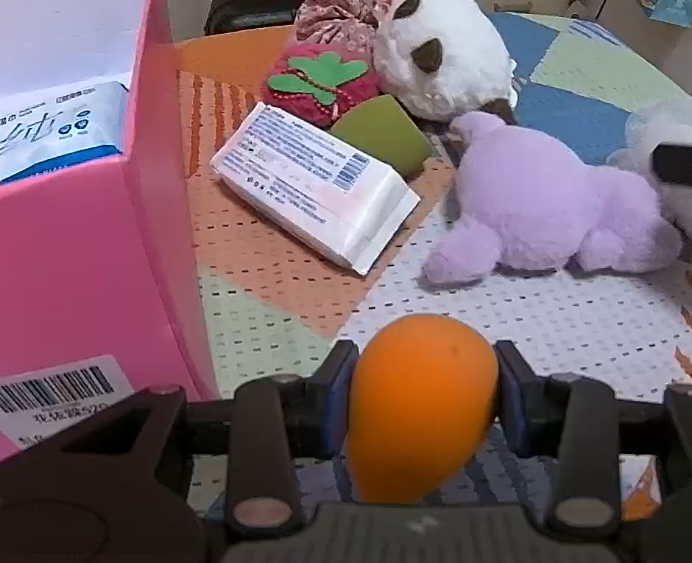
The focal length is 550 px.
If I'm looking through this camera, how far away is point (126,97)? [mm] 306
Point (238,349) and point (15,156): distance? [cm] 17.3
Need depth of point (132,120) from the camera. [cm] 10.6
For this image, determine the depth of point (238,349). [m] 0.201
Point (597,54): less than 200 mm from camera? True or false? False
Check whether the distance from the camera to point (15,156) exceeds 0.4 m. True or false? False
